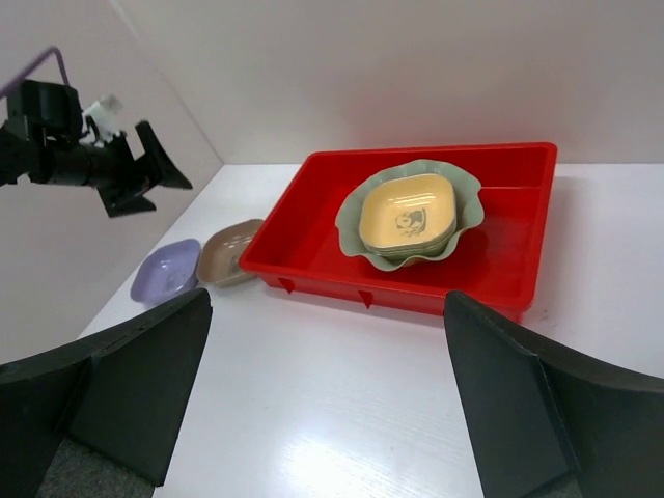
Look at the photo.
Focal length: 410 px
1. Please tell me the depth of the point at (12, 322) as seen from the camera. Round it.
71 cm.
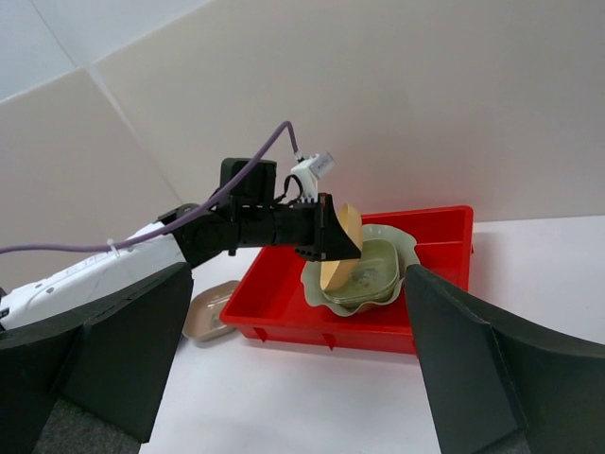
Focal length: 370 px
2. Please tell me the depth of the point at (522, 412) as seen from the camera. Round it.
7 cm.
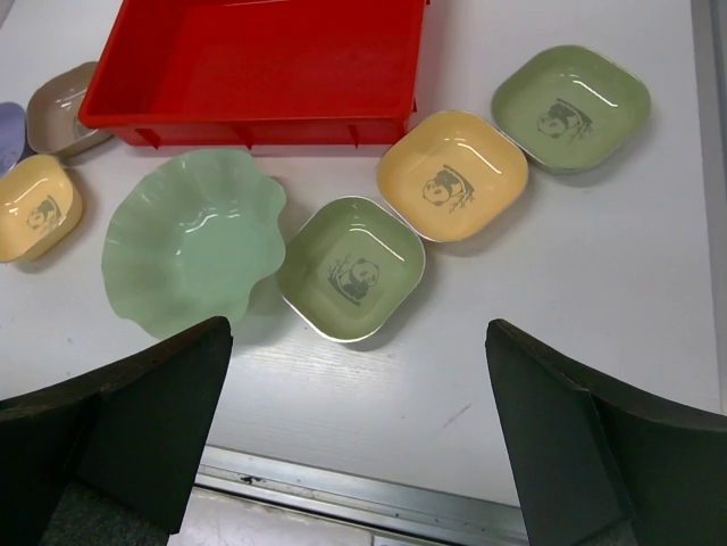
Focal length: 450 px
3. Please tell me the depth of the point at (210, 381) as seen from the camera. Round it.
13 cm.
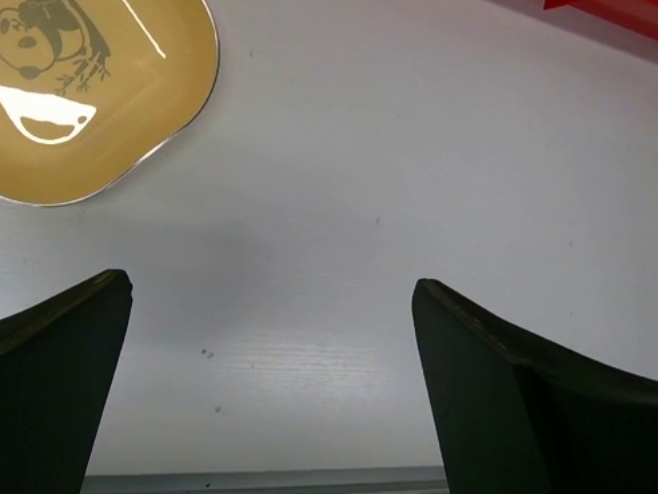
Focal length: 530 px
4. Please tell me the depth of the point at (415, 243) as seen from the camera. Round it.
38 cm.
